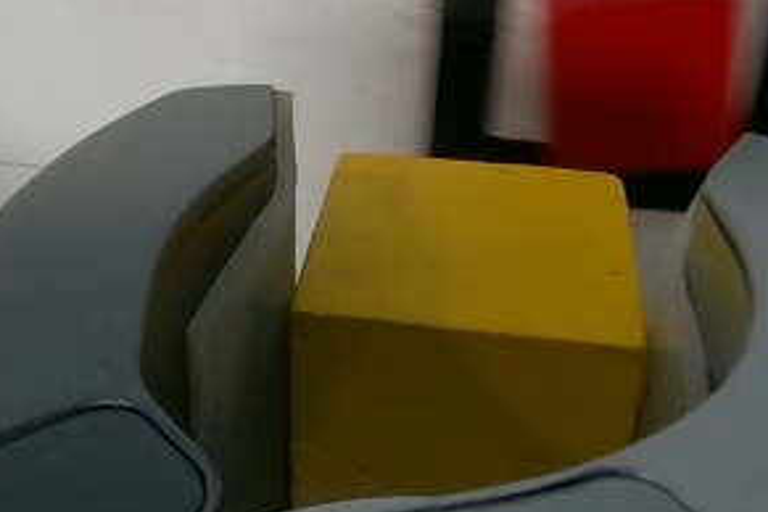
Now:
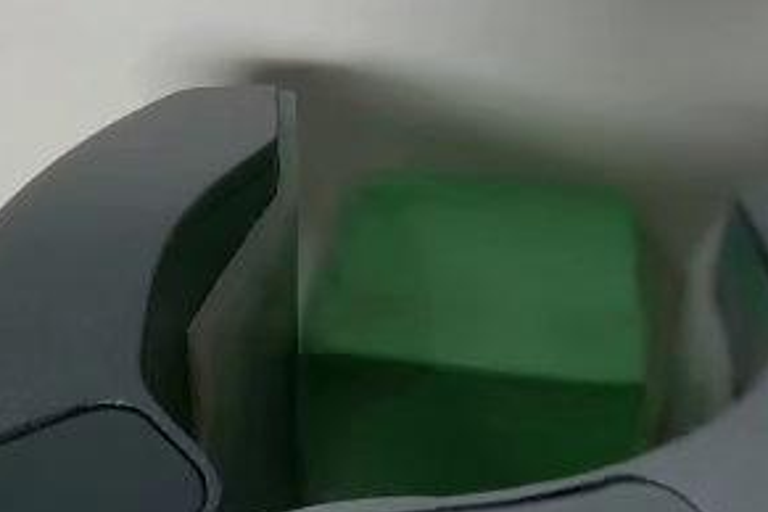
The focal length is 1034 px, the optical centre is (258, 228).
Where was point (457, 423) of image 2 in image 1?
moved
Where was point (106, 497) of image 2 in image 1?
on the gripper
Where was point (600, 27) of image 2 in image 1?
out of view
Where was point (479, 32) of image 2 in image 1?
out of view
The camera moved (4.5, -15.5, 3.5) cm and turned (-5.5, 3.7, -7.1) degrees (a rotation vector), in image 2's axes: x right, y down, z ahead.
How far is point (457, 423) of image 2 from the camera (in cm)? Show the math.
In image 1: it moved, so can't triangulate
Depth by eye ≈ 11.3 cm
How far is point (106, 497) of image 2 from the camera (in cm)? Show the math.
In image 1: it moves with the camera, so can't triangulate
Depth by eye ≈ 6.9 cm
